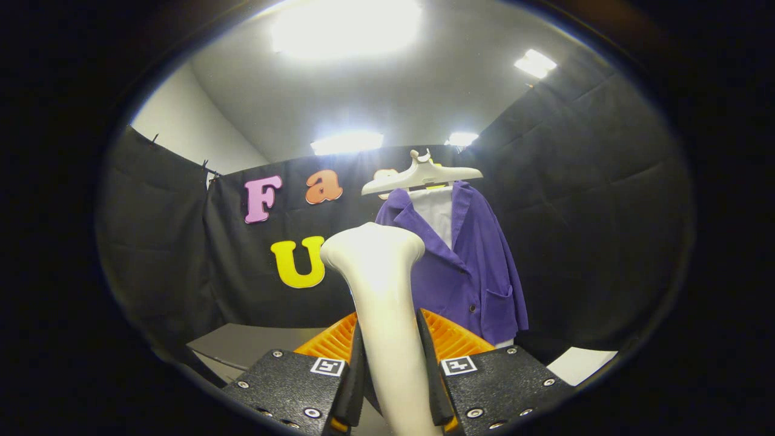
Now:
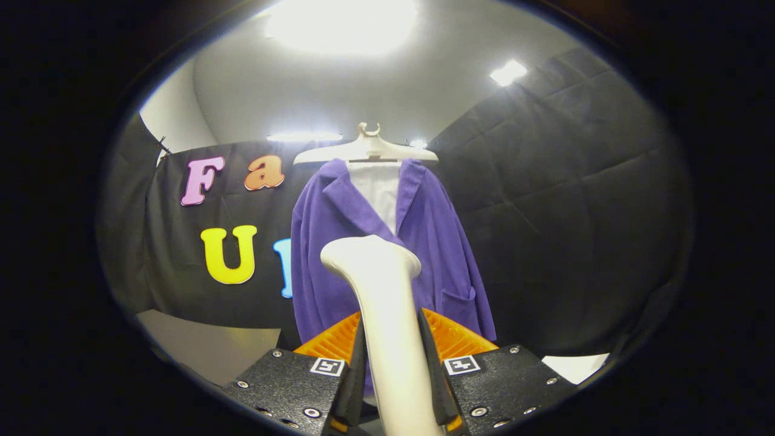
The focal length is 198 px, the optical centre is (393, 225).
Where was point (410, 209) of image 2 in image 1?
[462, 228]
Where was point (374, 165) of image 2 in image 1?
[430, 191]
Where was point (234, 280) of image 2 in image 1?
[306, 284]
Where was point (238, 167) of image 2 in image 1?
[296, 184]
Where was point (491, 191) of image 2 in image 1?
[532, 192]
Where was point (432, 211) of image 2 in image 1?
[479, 226]
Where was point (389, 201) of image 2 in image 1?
[445, 222]
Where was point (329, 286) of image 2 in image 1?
hidden
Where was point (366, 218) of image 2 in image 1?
[429, 239]
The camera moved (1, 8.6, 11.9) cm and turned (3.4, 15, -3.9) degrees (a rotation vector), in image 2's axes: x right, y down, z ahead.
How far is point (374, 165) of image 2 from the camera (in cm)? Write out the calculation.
Same point in image 1: (430, 191)
Lens distortion: too large to triangulate
Depth by eye ≈ 44.4 cm
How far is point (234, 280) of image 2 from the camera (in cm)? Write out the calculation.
Same point in image 1: (306, 284)
Lens distortion: too large to triangulate
Depth by eye ≈ 65.5 cm
